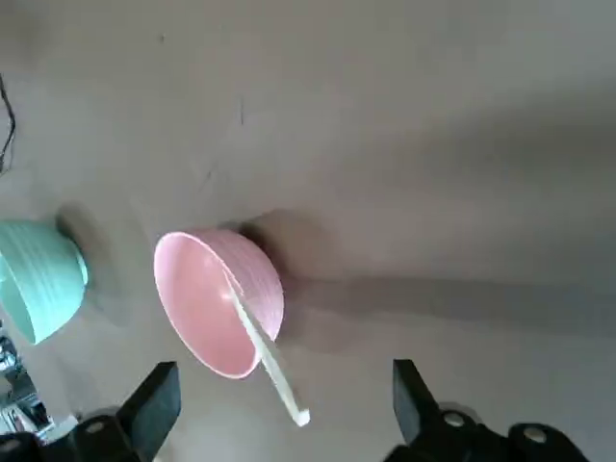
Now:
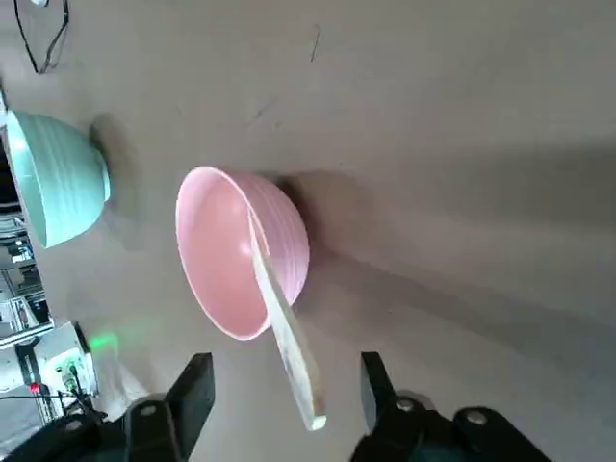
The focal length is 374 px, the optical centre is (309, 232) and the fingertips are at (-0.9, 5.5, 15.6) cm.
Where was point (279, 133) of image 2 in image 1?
[228, 187]
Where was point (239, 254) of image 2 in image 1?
[220, 302]
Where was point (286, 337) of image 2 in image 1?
[268, 360]
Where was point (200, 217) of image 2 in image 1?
[178, 278]
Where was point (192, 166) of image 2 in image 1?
[160, 235]
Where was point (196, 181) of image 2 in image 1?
[167, 247]
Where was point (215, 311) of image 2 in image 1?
[210, 359]
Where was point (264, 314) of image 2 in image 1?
[253, 350]
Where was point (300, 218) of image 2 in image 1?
[266, 256]
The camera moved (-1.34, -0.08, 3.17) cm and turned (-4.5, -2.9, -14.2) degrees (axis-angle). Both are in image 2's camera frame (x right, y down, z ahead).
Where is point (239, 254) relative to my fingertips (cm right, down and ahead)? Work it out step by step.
Same point in image 1: (220, 302)
Lens distortion: small
Without the rotation = (220, 302) rotated by (4.5, 2.9, 14.2) degrees = (230, 251)
Disparity in x = 230 − 239 = -9 px, too small to triangulate
Estimated depth ≈ 30.3 cm
Right of the camera = (x − centre x) × depth / focal length = (239 − 309) × 30.3 / 374 = -5.7 cm
Down from the camera = (y − centre y) × depth / focal length = (254 − 232) × 30.3 / 374 = 1.8 cm
Offset = (right, down, depth) − fingertips = (-5.7, 1.8, 30.3) − (-0.9, 5.5, 15.6) = (-4.8, -3.7, 14.7) cm
Between the fingers? no
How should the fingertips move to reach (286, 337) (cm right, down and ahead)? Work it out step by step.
Same point in image 1: (268, 360)
Lens distortion: small
Without the rotation = (268, 360) rotated by (4.5, 2.9, 14.2) degrees = (262, 316)
Disparity in x = 262 − 286 = -24 px
Pixels from centre = 262 − 309 = -47 px
Depth = (focal length × move right − pixels from centre × move ahead) / disparity = (374 × (-1.34) − (-47) × 3.17) / (-24) = (-501.16 − (-148.99)) / (-24) = -352.17 / (-24) = 14.7 cm
Right of the camera = (x − centre x) × depth / focal length = (286 − 309) × 14.7 / 374 = -0.9 cm
Down from the camera = (y − centre y) × depth / focal length = (337 − 232) × 14.7 / 374 = 4.1 cm
Offset = (right, down, depth) − fingertips = (-0.9, 4.1, 14.7) − (-0.9, 5.5, 15.6) = (0.0, -1.4, -0.9) cm
Between the fingers? maybe
